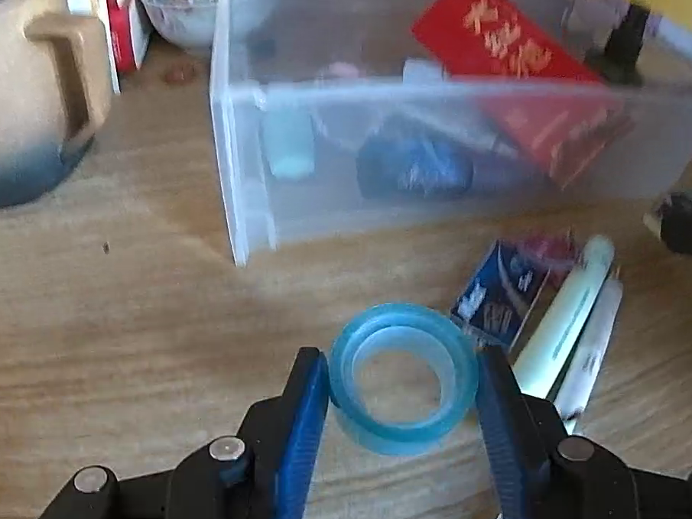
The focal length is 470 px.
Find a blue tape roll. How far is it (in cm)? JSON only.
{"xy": [413, 329], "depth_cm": 12.3}
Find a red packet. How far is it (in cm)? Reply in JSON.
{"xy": [472, 28], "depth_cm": 25.0}
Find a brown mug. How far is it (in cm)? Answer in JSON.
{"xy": [14, 77], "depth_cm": 13.7}
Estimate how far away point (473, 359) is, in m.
0.119
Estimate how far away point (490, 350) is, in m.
0.115
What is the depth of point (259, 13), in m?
0.253
